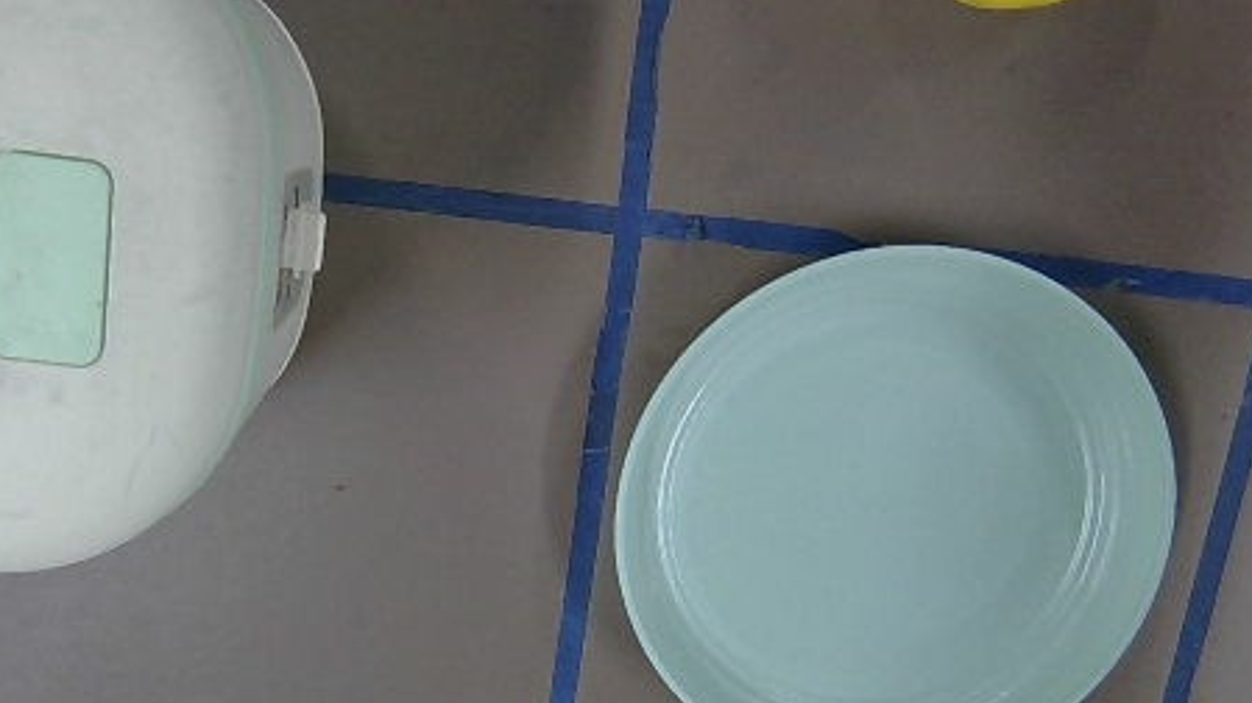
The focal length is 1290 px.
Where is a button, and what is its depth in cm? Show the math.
Position in the image: (46, 202)
Endpoints: (45, 361), (50, 157)
Size in pixels = √((50 - 45)² + (361 - 157)²) = 204 px
True size ≈ 4.3 cm
Distance from the camera = focal length × true size / size in pixels = 1290 × 4.3 / 204 = 27.2 cm
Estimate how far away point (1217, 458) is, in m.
0.47
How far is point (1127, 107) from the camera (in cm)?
44.5
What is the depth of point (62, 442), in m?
0.28
